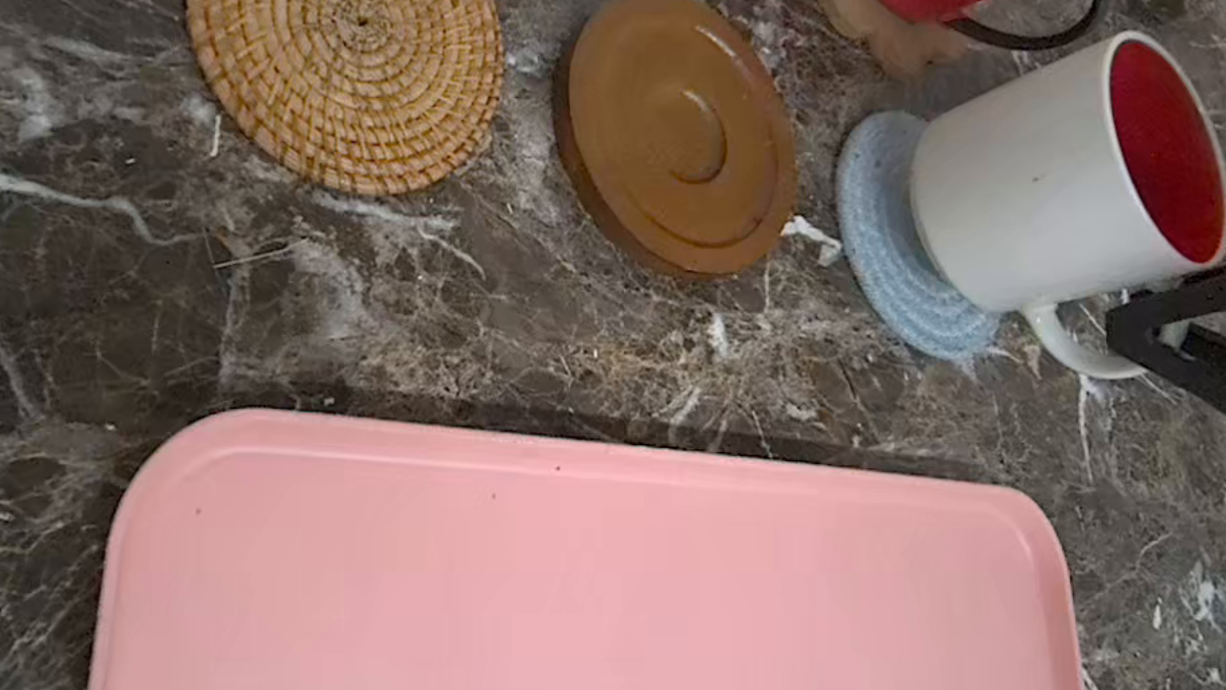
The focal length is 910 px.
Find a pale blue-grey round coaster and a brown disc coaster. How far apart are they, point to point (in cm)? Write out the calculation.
Pale blue-grey round coaster: at (933, 318), depth ≈ 39.8 cm
Brown disc coaster: at (672, 128), depth ≈ 34.8 cm
Difference across the image ≈ 14.3 cm
Depth difference = 39.8 − 34.8 = 5.0 cm
Distance = √(difference across the image² + depth difference²) = √(14.3² + 5.0²) = 15.1 cm
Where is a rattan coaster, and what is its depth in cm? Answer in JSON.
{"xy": [342, 15], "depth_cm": 29.1}
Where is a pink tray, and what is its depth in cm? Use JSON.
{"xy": [503, 654], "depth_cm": 26.7}
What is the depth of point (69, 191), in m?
0.24
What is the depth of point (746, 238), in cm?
34.7
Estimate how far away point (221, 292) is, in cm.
25.6
